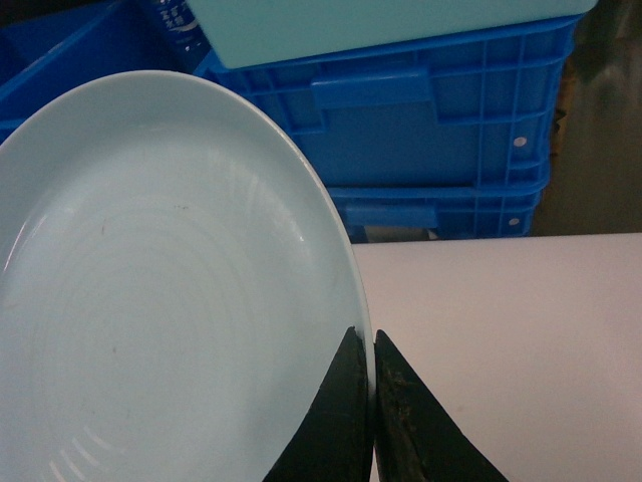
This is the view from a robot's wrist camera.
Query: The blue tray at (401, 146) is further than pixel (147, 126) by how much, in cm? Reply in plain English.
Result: The blue tray at (401, 146) is 26.5 cm farther back.
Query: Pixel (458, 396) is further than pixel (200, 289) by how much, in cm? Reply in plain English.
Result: Pixel (458, 396) is 21.8 cm farther back.
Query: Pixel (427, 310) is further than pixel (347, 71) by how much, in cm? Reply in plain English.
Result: Pixel (427, 310) is 5.3 cm farther back.
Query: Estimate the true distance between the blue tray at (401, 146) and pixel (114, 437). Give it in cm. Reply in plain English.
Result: Straight line: 34.7 cm.
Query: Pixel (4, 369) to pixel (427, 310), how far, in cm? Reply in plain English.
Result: ~33.5 cm
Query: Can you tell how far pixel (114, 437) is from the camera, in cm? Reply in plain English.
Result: 12.9 cm or so.
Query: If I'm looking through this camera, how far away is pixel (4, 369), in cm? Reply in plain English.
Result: The depth is 14.6 cm.
